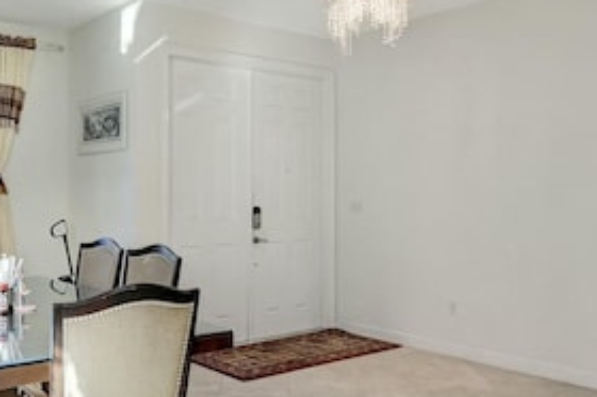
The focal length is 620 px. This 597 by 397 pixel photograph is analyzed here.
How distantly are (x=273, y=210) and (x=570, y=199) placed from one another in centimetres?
218

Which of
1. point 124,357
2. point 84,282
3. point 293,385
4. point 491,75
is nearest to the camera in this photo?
point 124,357

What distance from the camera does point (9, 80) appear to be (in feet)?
15.2

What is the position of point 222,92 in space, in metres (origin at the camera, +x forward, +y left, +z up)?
(5.03, 0.64, 0.86)

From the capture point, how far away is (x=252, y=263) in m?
5.28

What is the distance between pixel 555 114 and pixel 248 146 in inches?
87.3

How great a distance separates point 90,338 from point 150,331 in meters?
0.18

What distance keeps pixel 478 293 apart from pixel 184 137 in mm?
2515

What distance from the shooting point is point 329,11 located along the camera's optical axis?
14.5 feet

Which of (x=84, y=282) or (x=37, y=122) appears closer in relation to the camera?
(x=84, y=282)

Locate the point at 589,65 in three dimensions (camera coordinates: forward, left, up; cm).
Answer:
(454, -185, 88)

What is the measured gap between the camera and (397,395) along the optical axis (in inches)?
162

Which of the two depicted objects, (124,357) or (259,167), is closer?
(124,357)

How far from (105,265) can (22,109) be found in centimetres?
216

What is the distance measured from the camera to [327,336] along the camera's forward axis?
5632mm

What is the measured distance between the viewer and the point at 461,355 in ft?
16.9

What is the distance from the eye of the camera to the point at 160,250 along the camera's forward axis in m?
2.95

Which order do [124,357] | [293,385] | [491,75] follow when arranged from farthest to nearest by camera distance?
[491,75] → [293,385] → [124,357]

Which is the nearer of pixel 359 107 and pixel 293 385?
pixel 293 385

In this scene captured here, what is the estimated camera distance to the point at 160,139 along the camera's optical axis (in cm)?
459

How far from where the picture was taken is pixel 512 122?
16.0 feet

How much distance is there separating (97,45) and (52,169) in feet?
3.64

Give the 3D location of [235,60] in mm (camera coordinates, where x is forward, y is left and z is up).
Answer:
(5104, 540, 1134)
